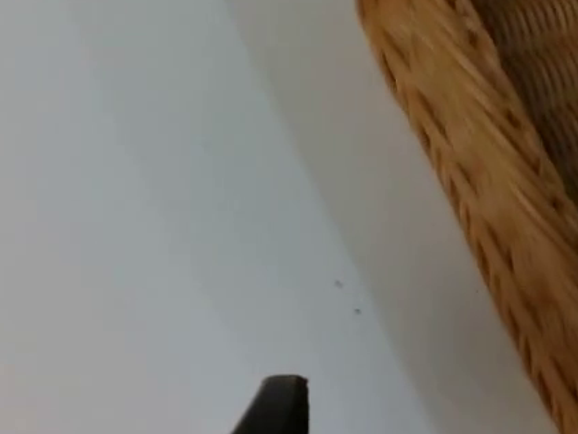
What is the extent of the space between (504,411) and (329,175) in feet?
0.332

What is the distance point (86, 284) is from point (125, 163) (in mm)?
39

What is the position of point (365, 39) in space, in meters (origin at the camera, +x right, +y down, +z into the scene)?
(0.029, -0.067, 0.313)

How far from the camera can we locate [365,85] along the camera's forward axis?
0.307 metres

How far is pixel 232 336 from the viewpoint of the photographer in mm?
255

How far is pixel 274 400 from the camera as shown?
10.2 cm

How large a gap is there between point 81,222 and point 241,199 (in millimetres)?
51

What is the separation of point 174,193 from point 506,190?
0.330 feet

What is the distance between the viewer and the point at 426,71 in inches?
10.43

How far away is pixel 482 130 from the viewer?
0.242m

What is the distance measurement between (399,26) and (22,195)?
127 mm

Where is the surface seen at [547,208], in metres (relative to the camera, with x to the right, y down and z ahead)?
(0.072, -0.002, 0.230)

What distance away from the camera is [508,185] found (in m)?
0.238

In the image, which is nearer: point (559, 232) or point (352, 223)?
point (559, 232)

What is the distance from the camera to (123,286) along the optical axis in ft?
0.809

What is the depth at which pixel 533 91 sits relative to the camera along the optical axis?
33.1 cm

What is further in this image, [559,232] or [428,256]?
[428,256]

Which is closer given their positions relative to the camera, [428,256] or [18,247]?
[18,247]

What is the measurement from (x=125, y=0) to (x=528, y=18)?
0.540 feet

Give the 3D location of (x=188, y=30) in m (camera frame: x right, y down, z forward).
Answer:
(-0.033, -0.062, 0.282)

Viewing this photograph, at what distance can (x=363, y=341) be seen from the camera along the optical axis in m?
0.274
